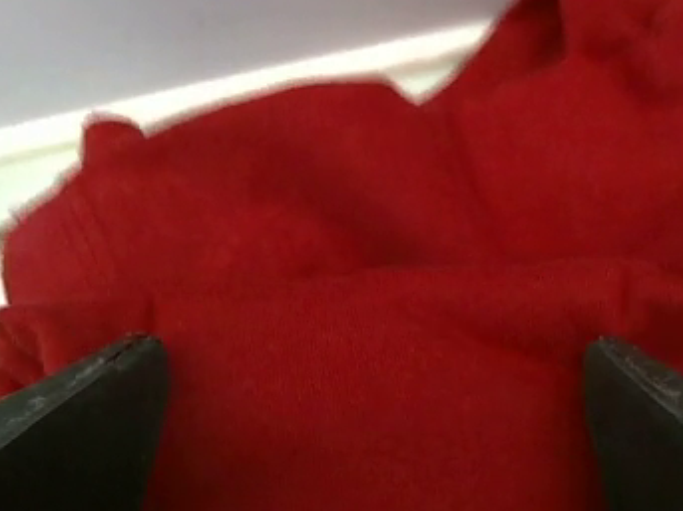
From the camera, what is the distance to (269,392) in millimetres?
138

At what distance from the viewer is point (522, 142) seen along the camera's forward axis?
0.17m

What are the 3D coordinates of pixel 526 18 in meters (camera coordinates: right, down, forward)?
(0.049, -0.062, 0.201)

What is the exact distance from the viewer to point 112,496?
0.419 feet

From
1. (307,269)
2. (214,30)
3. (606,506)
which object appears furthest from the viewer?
(214,30)

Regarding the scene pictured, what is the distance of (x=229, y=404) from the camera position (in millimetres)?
139

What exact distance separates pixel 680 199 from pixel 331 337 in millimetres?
79

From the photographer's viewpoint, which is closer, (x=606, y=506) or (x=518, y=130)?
(x=606, y=506)

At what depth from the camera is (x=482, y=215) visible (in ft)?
0.54

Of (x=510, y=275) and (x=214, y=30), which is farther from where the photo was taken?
(x=214, y=30)

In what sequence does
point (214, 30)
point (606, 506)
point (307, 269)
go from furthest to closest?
point (214, 30)
point (307, 269)
point (606, 506)

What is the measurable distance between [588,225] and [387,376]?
0.187 feet

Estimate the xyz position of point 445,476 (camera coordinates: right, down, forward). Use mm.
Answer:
(17, 37, 129)

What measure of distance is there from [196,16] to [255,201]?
0.232ft

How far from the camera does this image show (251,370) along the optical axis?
140 mm

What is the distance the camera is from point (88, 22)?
20.3cm

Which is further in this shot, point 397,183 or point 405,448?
point 397,183

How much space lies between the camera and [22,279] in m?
0.16

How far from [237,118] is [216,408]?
6.2 cm

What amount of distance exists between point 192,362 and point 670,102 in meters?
0.12

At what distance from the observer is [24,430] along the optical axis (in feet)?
0.33

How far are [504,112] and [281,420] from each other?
0.291ft

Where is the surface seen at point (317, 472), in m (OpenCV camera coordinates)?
(-0.004, 0.037, 0.132)
